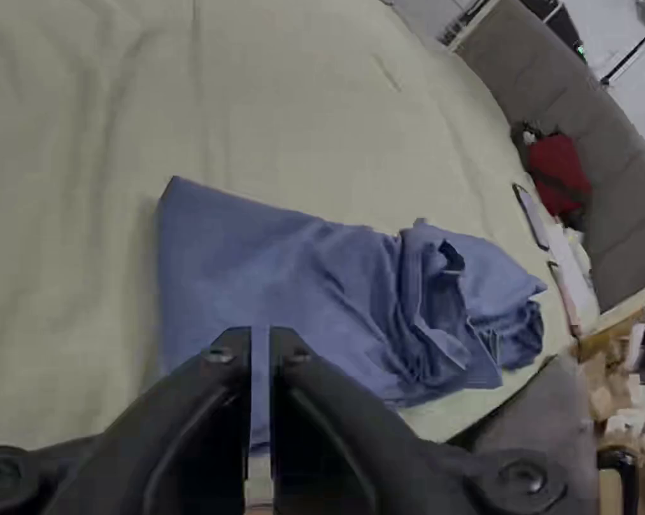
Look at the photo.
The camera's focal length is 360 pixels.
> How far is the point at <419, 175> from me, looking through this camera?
44.6 centimetres
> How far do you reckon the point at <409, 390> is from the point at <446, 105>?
65.5 centimetres
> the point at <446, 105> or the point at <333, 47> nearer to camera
The point at <333, 47>
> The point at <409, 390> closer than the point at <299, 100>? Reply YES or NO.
YES
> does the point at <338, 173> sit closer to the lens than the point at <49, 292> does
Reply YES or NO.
NO
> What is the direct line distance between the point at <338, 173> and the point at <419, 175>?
16.2 centimetres
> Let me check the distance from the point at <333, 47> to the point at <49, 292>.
50.7 centimetres
